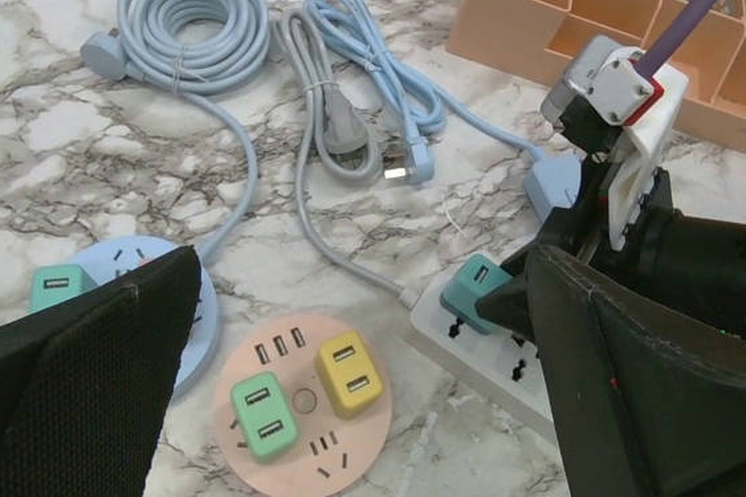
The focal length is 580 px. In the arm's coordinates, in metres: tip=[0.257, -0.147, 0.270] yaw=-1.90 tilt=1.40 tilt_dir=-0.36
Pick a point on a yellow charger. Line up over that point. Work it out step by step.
Yellow charger: pixel (345, 365)
Where the gripper would land: (304, 402)
Offset right in the image ≈ 0.018 m
Offset up in the image ≈ 0.012 m
Image right, in the arm's axes = (cos(yaw), sin(yaw)) = (cos(-1.90), sin(-1.90)) = (-0.323, -0.946)
Image up, in the arm's axes = (-sin(yaw), cos(yaw)) = (0.946, -0.323)
Move = offset right × image right + offset up × image up = 0.018 × (-0.323, -0.946) + 0.012 × (0.946, -0.323) = (0.006, -0.021) m
Target = tip + move = (0.257, -0.147) + (0.006, -0.021) = (0.263, -0.168) m
Distance to move = √(0.006² + (-0.021)²) = 0.022 m
Lined up before the move (within 0.02 m)? 0.022 ≥ 0.02, so no
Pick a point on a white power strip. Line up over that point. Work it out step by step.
White power strip: pixel (492, 361)
Where the gripper would land: (304, 402)
Offset right in the image ≈ 0.122 m
Offset up in the image ≈ 0.029 m
Image right, in the arm's axes = (cos(yaw), sin(yaw)) = (cos(-1.90), sin(-1.90)) = (-0.323, -0.946)
Image up, in the arm's axes = (-sin(yaw), cos(yaw)) = (0.946, -0.323)
Move = offset right × image right + offset up × image up = 0.122 × (-0.323, -0.946) + 0.029 × (0.946, -0.323) = (-0.012, -0.125) m
Target = tip + move = (0.257, -0.147) + (-0.012, -0.125) = (0.245, -0.272) m
Distance to move = √((-0.012)² + (-0.125)²) = 0.126 m
Lined up before the move (within 0.02 m)? 0.126 ≥ 0.02, so no
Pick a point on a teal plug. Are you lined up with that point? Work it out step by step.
Teal plug: pixel (60, 281)
Where the gripper would land: (304, 402)
Offset right in the image ≈ -0.138 m
Offset up in the image ≈ 0.051 m
Image right, in the arm's axes = (cos(yaw), sin(yaw)) = (cos(-1.90), sin(-1.90)) = (-0.323, -0.946)
Image up, in the arm's axes = (-sin(yaw), cos(yaw)) = (0.946, -0.323)
Move = offset right × image right + offset up × image up = -0.138 × (-0.323, -0.946) + 0.051 × (0.946, -0.323) = (0.093, 0.114) m
Target = tip + move = (0.257, -0.147) + (0.093, 0.114) = (0.350, -0.033) m
Distance to move = √(0.093² + 0.114²) = 0.147 m
Lined up (within 0.02 m)? 0.147 ≥ 0.02, so no
